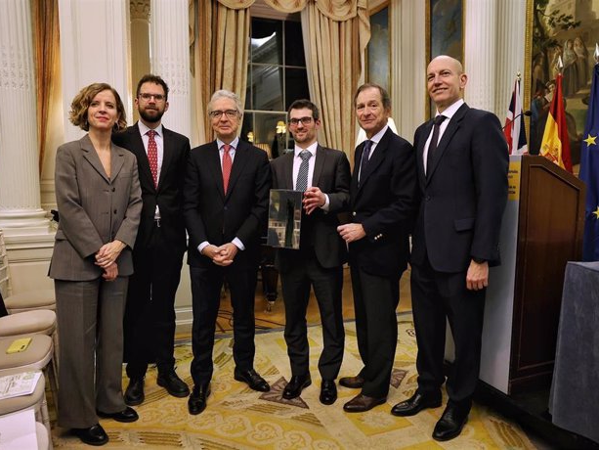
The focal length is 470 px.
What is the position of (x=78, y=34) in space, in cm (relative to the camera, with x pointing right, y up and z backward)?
(-199, 171, -423)

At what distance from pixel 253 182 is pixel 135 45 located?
532 cm

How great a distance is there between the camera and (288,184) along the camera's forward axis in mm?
2837

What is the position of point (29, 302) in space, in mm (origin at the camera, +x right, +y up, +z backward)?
(-1817, -523, -3157)

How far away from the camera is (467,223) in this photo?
2.35m

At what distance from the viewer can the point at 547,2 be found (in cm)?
511

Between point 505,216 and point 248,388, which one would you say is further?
point 248,388

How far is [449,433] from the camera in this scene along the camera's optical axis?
8.15ft

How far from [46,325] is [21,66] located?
238 centimetres

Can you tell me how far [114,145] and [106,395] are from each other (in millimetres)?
1415

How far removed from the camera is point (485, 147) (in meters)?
2.30

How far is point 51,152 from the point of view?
6.79 meters

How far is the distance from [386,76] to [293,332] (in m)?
5.74

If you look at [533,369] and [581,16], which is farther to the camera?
[581,16]

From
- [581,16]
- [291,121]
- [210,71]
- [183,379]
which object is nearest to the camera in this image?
[291,121]

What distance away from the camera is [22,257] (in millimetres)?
3978

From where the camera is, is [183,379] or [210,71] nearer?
[183,379]

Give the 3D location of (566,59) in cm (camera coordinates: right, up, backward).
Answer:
(277, 172, -492)

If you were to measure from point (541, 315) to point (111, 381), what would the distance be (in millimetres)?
2443

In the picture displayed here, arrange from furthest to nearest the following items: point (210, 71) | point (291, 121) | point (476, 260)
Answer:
point (210, 71) → point (291, 121) → point (476, 260)

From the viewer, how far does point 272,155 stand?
8.12 metres

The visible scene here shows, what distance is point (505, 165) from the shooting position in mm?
2316

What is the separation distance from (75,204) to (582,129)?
4.69 m
